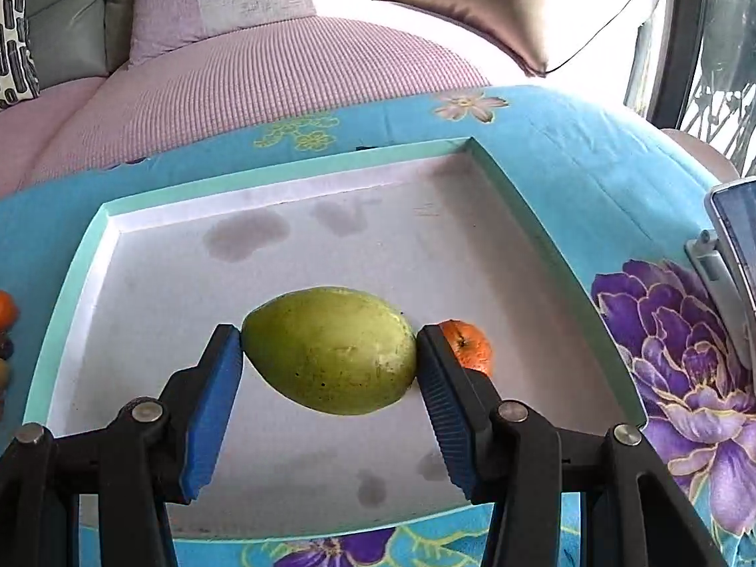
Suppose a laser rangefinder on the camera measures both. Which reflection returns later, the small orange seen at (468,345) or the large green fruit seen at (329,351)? the small orange
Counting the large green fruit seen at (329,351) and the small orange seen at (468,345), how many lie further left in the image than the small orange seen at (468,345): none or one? one
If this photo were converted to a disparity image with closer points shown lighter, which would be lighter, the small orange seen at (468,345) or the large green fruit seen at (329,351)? the large green fruit
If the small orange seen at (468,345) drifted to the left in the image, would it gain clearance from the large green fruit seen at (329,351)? no
